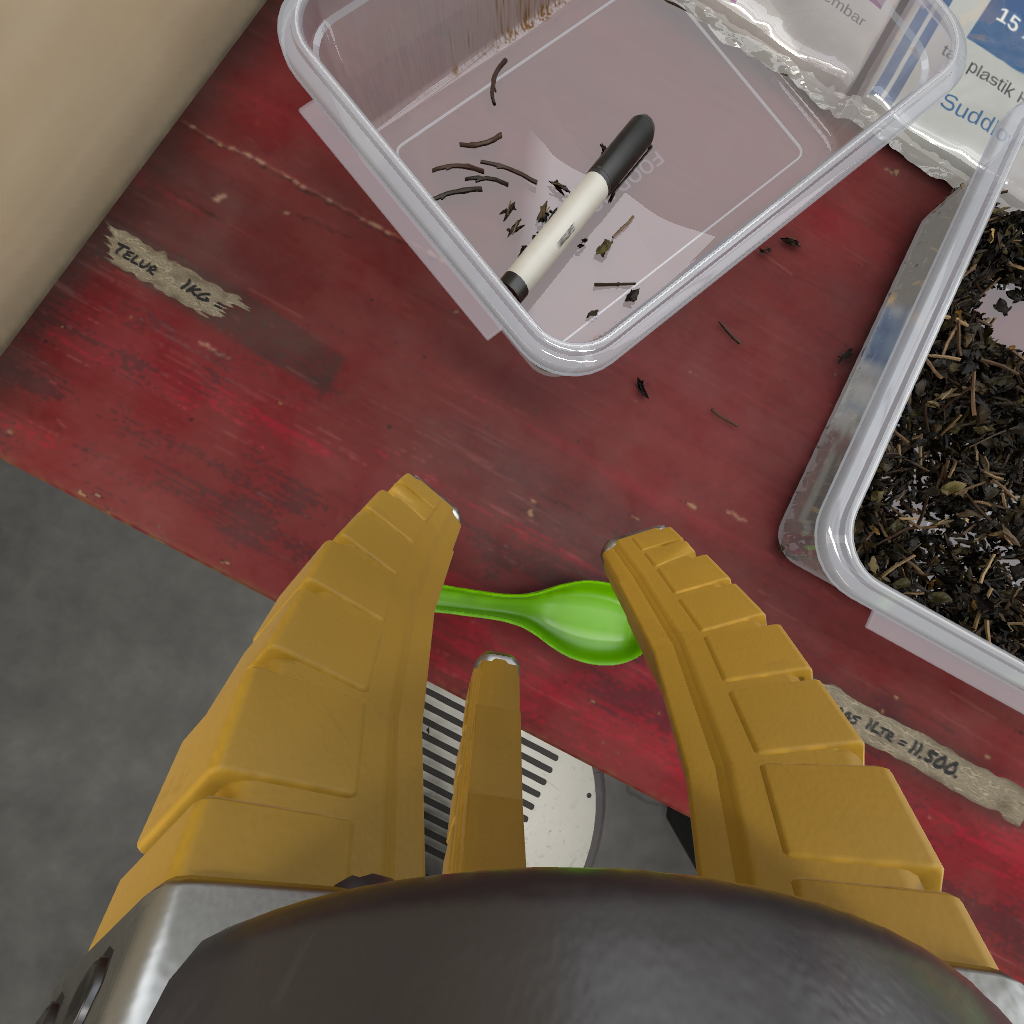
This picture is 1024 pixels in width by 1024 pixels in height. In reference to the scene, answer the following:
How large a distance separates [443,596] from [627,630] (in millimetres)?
108

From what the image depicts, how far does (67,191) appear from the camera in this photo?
22.5 centimetres

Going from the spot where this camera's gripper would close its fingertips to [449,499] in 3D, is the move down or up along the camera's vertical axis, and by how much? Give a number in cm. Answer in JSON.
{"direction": "up", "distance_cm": 3.2}

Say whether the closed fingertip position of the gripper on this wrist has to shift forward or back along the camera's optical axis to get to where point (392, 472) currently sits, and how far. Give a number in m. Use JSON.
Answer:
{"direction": "forward", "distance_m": 0.112}

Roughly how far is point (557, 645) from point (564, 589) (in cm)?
3.1

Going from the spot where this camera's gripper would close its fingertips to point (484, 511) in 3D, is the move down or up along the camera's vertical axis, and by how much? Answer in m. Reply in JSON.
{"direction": "up", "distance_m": 0.025}

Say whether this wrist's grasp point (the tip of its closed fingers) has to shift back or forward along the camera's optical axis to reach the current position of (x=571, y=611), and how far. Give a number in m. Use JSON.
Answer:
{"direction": "forward", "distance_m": 0.113}

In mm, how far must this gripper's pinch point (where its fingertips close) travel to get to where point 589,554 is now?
126

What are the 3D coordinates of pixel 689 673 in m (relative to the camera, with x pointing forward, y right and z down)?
(0.078, 0.032, 0.029)

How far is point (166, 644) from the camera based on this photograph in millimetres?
926

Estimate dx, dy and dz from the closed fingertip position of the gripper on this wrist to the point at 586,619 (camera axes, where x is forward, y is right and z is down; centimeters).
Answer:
(11.3, 4.1, 3.7)

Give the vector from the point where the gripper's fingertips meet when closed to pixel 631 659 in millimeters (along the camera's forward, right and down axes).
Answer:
(100, 63, 55)

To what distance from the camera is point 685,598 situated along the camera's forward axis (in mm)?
95

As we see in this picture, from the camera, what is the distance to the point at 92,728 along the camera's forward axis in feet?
2.964

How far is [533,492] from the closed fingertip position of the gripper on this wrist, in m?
0.124

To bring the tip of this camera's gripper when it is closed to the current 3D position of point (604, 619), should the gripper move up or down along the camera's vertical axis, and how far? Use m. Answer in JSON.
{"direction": "down", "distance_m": 0.037}

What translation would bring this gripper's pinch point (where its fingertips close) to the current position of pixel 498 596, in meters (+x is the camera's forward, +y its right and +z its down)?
(0.095, -0.009, 0.020)

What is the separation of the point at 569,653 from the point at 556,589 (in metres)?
0.035

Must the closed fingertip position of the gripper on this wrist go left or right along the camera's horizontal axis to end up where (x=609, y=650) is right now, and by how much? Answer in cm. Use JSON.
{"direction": "right", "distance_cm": 5.3}

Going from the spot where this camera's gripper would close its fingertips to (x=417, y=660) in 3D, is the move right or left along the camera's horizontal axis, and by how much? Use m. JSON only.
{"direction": "left", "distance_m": 0.017}
